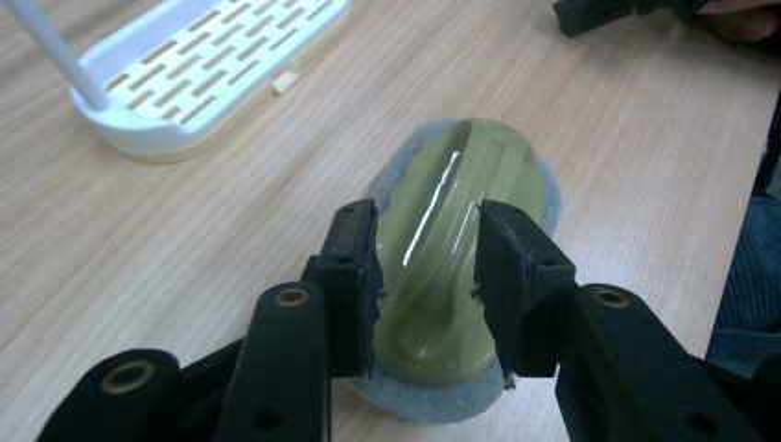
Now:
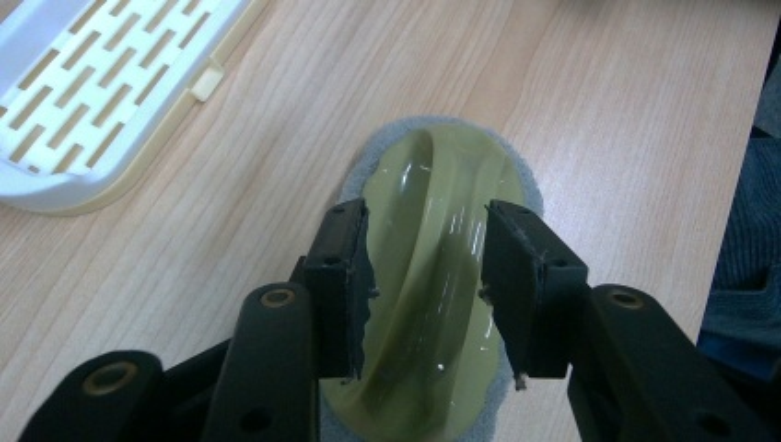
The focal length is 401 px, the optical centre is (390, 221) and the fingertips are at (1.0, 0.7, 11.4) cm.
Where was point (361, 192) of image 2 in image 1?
[405, 164]
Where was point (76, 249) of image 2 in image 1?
[153, 190]
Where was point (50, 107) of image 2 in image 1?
[162, 79]
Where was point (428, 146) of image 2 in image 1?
[466, 131]
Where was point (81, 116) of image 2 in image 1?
[184, 88]
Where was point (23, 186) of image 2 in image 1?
[130, 124]
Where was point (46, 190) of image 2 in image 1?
[148, 130]
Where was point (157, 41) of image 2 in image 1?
[253, 43]
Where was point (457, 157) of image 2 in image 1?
[489, 140]
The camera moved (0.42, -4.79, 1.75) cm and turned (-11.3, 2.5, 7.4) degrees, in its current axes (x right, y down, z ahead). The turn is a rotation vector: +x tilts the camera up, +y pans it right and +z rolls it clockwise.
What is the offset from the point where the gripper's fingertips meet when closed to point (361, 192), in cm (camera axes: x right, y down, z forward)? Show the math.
In image 1: (405, 164)
Lens distortion: small
With the camera's turn undone = (405, 164) rotated by (11.3, -2.5, -7.4) degrees = (375, 80)
Disparity in y = 80 − 192 = -112 px
Pixels from centre = 80 − 221 = -141 px
Depth = (focal length × move down − pixels from centre × move ahead) ÷ disparity = (401 × (-4.79) − (-141) × 1.75) ÷ (-112) = (-1920.79 − (-246.75)) ÷ (-112) = -1674.04 ÷ (-112) = 14.9 cm
Right of the camera = (x − centre x) × depth ÷ focal length = (361 − 390) × 14.9 ÷ 401 = -1.1 cm
Down from the camera = (y − centre y) × depth ÷ focal length = (192 − 221) × 14.9 ÷ 401 = -1.1 cm
From the fingertips = (right, down, depth) − fingertips = (-1.1, -1.1, 14.9) − (1.0, 0.7, 11.4) = (-2.1, -1.8, 3.5) cm
If I closed now, would that point be between the fingertips? no
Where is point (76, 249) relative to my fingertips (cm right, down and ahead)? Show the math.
In image 1: (153, 190)
Lens distortion: small
With the camera's turn undone = (153, 190) rotated by (11.3, -2.5, -7.4) degrees = (114, 141)
Disparity in y = 141 − 249 = -108 px
Pixels from centre = 141 − 221 = -80 px
Depth = (focal length × move down − pixels from centre × move ahead) ÷ disparity = (401 × (-4.79) − (-80) × 1.75) ÷ (-108) = (-1920.79 − (-140)) ÷ (-108) = -1780.79 ÷ (-108) = 16.5 cm
Right of the camera ≈ -13.1 cm
Down from the camera ≈ 1.2 cm
From the fingertips = (right, down, depth) − fingertips = (-13.1, 1.2, 16.5) − (1.0, 0.7, 11.4) = (-14.1, 0.5, 5.1) cm
If I closed now, would that point be between the fingertips? no
